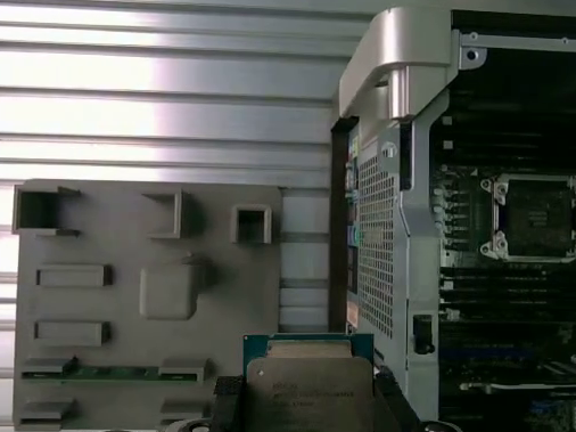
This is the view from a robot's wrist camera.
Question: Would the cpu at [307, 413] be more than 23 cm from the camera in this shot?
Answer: nope

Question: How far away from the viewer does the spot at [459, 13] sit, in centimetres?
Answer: approximately 23.5 cm

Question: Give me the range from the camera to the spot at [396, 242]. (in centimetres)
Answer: approximately 24.7 cm

